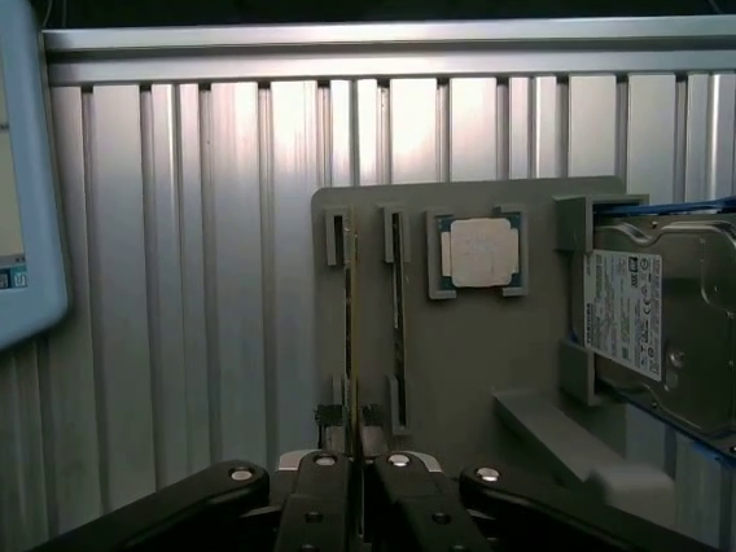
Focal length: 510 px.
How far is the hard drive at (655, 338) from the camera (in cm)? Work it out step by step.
Actual span ≈ 10.3 cm
Opposite edges: (655, 206), (655, 412)
Span in the image = 412 - 206 = 206 px
Depth = focal length · actual span / span in the image = 510 · 10.3 / 206 = 25.5 cm
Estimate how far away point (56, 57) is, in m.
0.340
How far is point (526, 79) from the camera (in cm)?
33.8
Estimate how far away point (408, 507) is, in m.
0.087
